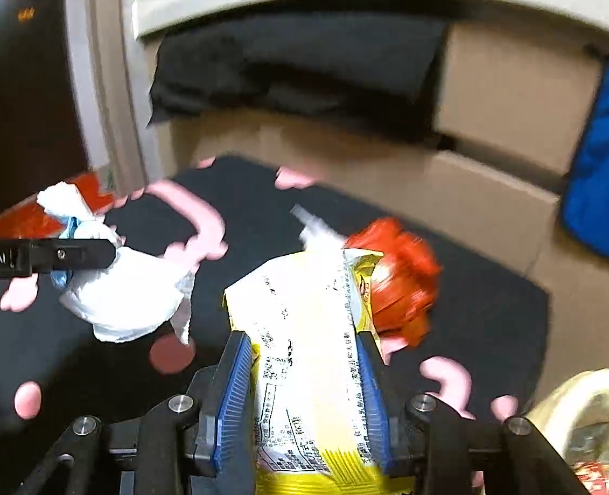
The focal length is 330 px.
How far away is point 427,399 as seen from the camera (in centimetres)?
7.9

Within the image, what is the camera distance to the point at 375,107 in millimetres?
350

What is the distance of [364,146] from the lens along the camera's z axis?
422mm

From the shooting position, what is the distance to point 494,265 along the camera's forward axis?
33.3cm

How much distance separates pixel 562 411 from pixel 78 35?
2433 millimetres

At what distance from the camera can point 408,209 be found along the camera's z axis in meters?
0.41

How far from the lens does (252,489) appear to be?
17.1 cm

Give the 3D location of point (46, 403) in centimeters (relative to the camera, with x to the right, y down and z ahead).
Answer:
(-23.6, 14.1, 20.9)

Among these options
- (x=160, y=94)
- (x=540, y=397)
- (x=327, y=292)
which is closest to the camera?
(x=327, y=292)

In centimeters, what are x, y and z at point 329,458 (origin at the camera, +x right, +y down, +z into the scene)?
(0.8, 6.3, 8.5)

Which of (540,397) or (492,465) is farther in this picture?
(540,397)

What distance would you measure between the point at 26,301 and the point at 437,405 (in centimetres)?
46.2

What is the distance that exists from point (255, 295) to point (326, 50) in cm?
33.6

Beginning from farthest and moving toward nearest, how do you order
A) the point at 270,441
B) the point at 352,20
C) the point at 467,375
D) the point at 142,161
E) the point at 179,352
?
the point at 142,161
the point at 352,20
the point at 179,352
the point at 467,375
the point at 270,441

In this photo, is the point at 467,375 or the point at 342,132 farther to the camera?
the point at 342,132

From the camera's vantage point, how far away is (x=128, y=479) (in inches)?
6.58

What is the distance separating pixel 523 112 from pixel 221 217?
388mm

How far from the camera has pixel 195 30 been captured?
20.70 inches

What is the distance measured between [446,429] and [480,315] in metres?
0.25

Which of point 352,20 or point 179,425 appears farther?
point 352,20

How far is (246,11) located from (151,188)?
1.128 ft

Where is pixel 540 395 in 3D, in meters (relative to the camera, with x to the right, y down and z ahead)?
(0.344, 0.211, 0.356)

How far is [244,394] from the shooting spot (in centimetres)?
9.4
